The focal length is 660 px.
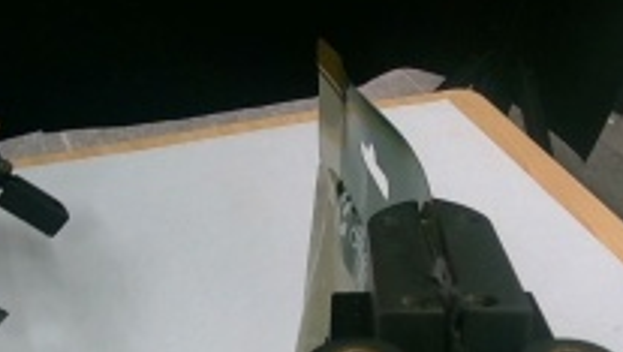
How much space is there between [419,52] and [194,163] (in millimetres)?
1025

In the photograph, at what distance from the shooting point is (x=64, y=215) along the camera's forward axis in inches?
16.14

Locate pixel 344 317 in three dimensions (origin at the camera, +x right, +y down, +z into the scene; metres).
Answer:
(0.005, 0.020, 0.091)

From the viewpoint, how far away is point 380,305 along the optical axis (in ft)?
0.268

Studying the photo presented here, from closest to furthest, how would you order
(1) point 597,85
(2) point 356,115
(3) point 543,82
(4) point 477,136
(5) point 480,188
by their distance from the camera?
1. (2) point 356,115
2. (5) point 480,188
3. (4) point 477,136
4. (1) point 597,85
5. (3) point 543,82

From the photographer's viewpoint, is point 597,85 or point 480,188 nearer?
point 480,188

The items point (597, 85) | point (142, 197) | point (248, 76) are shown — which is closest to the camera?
point (142, 197)

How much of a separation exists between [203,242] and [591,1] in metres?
1.197

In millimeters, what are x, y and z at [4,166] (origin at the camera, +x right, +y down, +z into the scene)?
(-180, -5, 404)

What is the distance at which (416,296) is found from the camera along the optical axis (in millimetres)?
83

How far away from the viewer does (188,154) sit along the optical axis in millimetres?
533

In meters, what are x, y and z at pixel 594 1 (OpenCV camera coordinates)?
(0.597, -0.369, 1.355)

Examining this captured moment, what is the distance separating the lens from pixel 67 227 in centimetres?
45.8

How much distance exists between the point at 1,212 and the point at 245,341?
19.7cm

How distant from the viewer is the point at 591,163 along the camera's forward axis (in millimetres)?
1759

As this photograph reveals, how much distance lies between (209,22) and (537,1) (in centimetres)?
79.6

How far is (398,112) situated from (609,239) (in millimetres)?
219

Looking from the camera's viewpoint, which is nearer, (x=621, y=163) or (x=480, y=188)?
(x=480, y=188)

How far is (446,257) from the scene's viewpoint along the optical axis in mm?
93

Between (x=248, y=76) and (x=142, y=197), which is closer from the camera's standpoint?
(x=142, y=197)

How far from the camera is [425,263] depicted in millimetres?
92

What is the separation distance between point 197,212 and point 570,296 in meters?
0.274

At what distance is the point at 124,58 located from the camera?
111.3 cm
